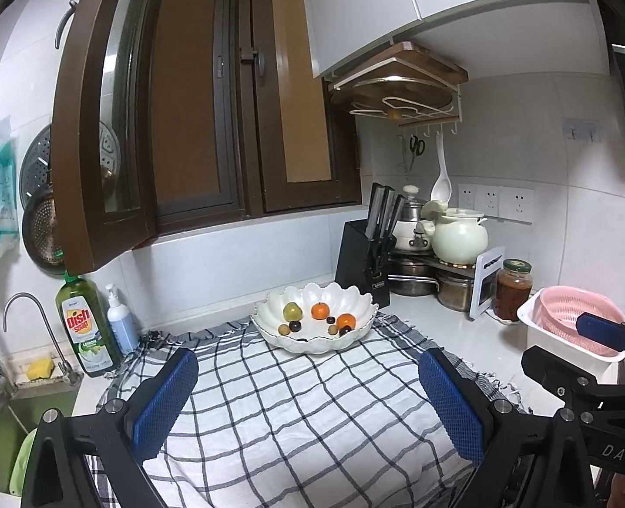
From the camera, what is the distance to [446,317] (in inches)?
24.26

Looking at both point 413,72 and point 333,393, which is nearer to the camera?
point 333,393

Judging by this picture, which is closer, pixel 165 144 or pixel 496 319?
pixel 496 319

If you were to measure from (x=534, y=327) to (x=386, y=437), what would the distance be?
0.334 meters

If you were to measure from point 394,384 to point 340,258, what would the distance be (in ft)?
1.321

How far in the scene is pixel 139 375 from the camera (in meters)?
0.446

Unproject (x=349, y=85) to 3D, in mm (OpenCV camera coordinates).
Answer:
(95, -438, 587)

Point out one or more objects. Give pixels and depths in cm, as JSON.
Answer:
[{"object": "checked cloth", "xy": [294, 417], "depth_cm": 35.9}]

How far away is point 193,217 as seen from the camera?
2.386ft

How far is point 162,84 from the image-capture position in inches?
23.90

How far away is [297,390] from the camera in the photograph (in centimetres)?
42.2

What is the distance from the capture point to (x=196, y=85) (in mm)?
660

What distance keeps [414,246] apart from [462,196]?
0.237m

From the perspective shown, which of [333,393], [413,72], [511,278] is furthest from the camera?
[511,278]

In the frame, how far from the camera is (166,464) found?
24.3 cm

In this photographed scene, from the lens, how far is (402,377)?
0.427 m

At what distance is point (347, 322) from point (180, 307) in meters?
0.424

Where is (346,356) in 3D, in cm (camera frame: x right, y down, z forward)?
(7.0, 20.6, 50.9)
